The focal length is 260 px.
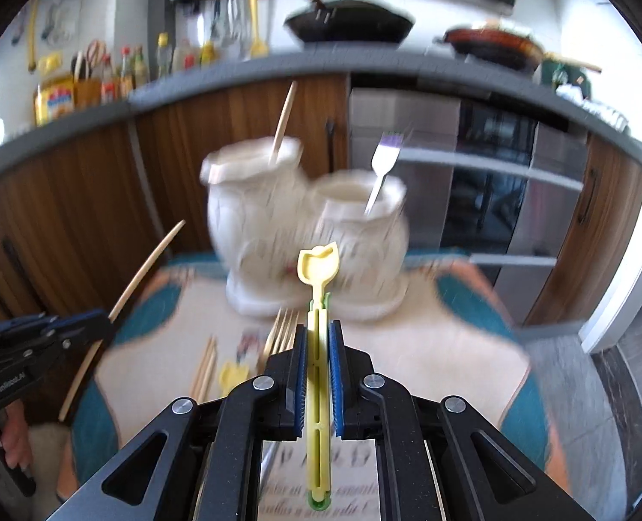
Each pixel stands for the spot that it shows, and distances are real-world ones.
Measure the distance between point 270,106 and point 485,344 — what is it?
477 millimetres

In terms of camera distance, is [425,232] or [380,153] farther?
[425,232]

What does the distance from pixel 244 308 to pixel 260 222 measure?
0.315 ft

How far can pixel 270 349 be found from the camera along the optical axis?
0.22m

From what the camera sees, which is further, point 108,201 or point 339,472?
point 108,201

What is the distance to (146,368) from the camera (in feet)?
0.66

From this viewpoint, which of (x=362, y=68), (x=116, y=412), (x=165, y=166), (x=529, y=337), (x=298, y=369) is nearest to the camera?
(x=298, y=369)

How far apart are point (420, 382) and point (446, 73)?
1.469ft

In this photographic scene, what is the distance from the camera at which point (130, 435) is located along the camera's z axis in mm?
141

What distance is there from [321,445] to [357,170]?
17.91 inches

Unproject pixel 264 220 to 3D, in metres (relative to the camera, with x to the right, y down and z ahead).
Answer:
(-0.041, -0.030, 0.190)

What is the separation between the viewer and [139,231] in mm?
505

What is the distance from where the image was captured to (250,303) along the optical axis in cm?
24.5

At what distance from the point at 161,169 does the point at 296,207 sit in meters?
0.48

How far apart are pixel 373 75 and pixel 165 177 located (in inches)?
19.11

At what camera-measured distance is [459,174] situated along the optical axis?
44.6 centimetres

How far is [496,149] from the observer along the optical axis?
1.319ft

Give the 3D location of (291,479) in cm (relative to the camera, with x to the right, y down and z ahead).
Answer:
(-1.9, 14.6, 13.0)

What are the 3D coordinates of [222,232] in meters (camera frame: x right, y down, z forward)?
(-0.079, -0.022, 0.200)

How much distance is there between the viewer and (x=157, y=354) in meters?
0.21

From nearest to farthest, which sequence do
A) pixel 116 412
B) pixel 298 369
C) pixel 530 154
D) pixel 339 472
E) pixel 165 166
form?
pixel 298 369 → pixel 339 472 → pixel 116 412 → pixel 530 154 → pixel 165 166

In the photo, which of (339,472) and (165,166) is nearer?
(339,472)

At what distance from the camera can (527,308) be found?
0.62 metres
